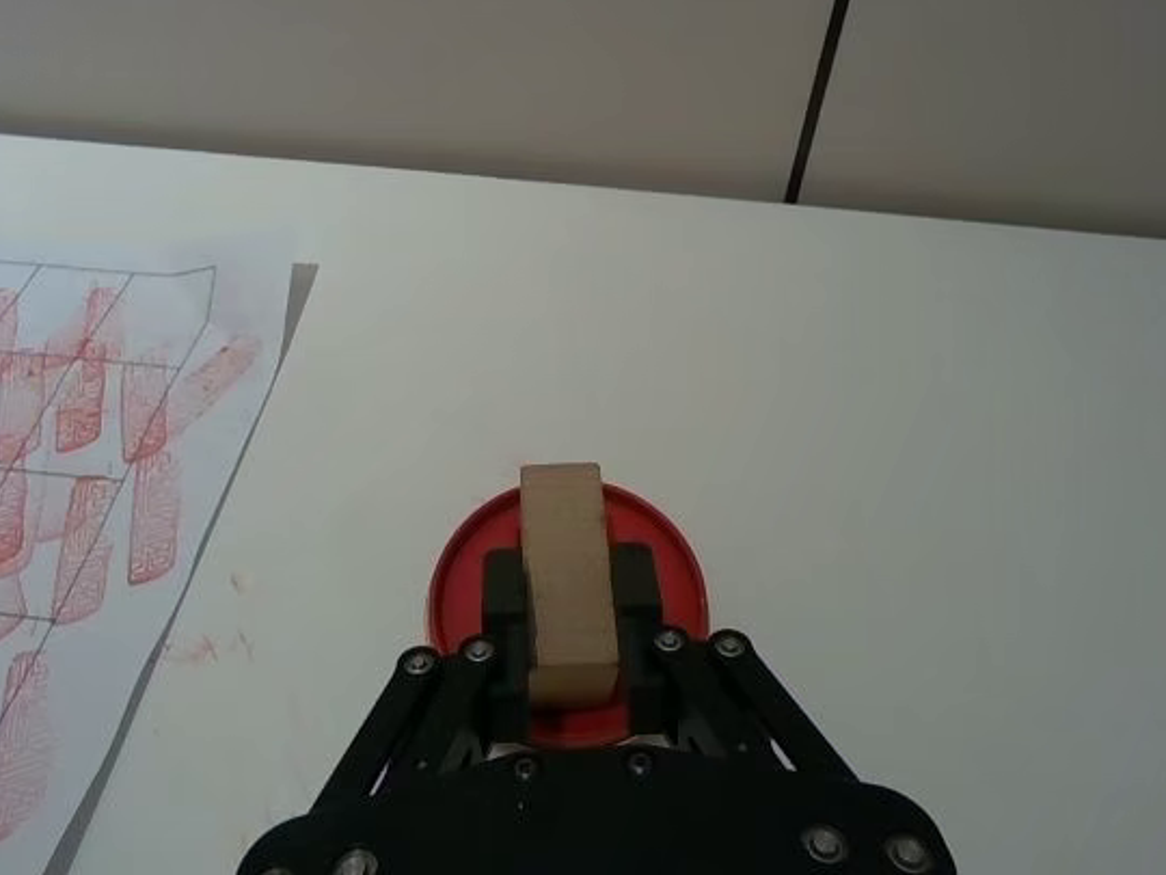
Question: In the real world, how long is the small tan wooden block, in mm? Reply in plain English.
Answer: The real-world length of the small tan wooden block comes to approximately 47 mm.

